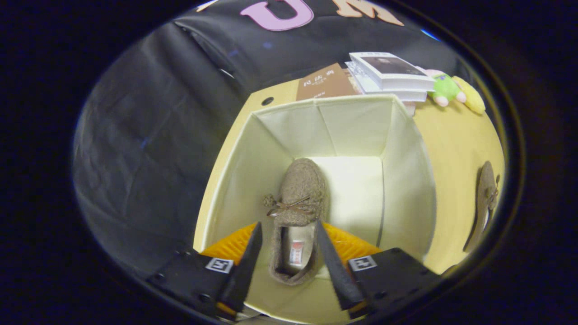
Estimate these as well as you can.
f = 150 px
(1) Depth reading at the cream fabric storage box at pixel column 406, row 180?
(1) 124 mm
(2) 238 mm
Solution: 1
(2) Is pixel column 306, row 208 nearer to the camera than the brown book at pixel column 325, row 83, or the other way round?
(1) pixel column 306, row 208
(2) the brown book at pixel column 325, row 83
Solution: 1
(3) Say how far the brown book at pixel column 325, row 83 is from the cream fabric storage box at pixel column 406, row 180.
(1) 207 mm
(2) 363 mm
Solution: 2
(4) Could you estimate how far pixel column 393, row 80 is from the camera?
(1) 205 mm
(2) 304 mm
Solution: 1
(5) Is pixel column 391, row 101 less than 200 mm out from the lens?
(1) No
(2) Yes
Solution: 2
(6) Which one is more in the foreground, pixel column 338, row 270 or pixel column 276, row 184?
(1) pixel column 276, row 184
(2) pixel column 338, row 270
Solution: 2
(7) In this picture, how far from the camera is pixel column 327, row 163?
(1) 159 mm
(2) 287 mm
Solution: 2
